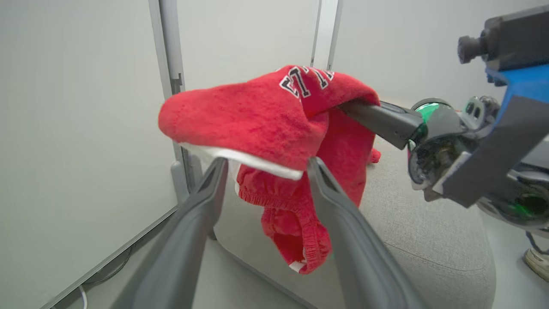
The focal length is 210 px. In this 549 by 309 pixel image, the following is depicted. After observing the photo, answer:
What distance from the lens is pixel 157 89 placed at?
544 millimetres

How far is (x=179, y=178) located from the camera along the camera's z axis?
689 millimetres

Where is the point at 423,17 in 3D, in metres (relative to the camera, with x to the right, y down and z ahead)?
(0.762, -0.662, 1.029)

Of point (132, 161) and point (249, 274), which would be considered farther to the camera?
point (249, 274)

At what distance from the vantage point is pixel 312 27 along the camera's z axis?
4.253 ft

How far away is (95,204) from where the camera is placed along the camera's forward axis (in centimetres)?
48.2

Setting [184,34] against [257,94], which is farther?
[184,34]

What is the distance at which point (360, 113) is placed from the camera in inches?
6.64

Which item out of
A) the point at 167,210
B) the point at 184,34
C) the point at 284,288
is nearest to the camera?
the point at 284,288

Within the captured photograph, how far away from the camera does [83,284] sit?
54.2cm

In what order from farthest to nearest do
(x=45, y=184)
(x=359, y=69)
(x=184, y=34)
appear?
1. (x=359, y=69)
2. (x=184, y=34)
3. (x=45, y=184)

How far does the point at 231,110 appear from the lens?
10.7 centimetres

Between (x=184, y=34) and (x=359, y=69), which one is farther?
(x=359, y=69)

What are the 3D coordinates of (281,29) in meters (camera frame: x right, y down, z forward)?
(0.036, -0.560, 0.989)

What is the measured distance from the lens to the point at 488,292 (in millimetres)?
283

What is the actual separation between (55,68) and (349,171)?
1.695 feet

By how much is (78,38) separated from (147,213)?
47.1 cm

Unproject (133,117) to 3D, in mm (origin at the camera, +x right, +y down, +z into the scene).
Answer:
(-343, -74, 510)

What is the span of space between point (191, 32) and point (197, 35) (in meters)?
0.022

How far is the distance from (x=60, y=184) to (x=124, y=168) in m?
0.129

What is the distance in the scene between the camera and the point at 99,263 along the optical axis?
0.523 m

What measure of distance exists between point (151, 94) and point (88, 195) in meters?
0.278

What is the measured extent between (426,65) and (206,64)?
1.131m
